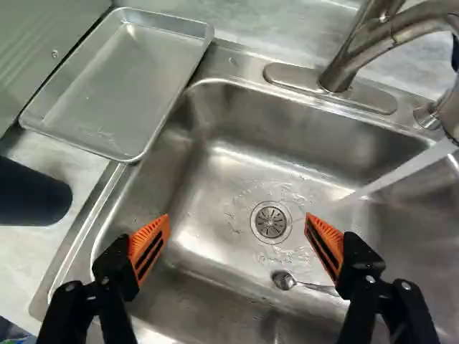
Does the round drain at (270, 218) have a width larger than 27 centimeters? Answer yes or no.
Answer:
No.
